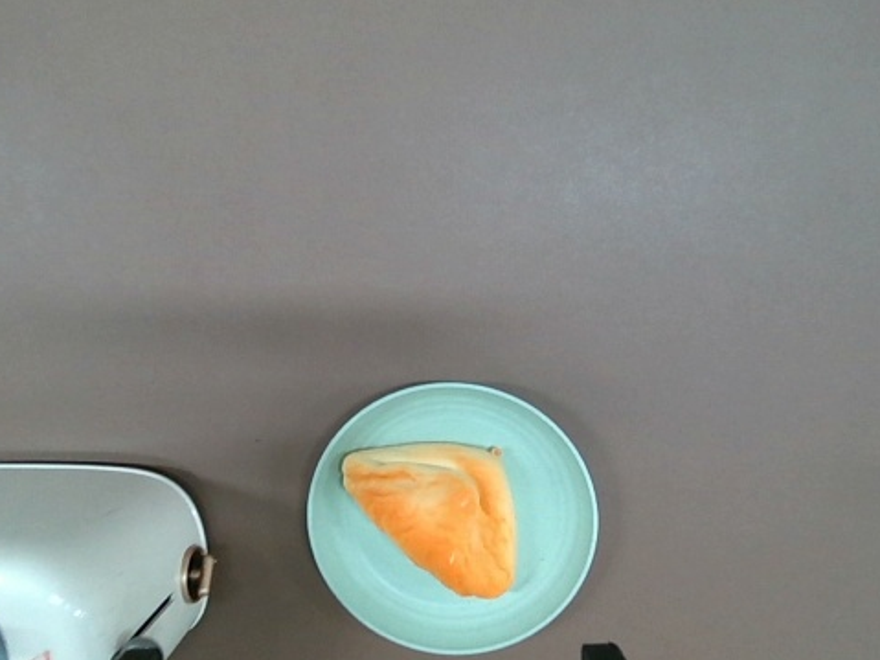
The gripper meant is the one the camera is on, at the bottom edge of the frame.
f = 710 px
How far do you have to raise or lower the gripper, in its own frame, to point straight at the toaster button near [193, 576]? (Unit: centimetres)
In the gripper frame, the vertical correction needed to align with the toaster button near [193, 576] is 10.9 cm down.

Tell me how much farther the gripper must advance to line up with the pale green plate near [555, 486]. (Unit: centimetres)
Estimated 33.4 cm.

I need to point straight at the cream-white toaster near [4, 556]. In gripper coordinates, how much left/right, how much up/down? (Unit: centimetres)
It's 21.8 cm to the left and 5.8 cm down.

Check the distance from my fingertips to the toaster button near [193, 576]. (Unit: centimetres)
approx 37.2 cm

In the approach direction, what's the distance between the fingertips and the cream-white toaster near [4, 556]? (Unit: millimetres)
Approx. 216 mm.

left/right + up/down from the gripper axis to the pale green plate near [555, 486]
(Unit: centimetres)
The alignment correction needed for the pale green plate near [555, 486] in the gripper frame is 9.8 cm to the right and 4.8 cm down.

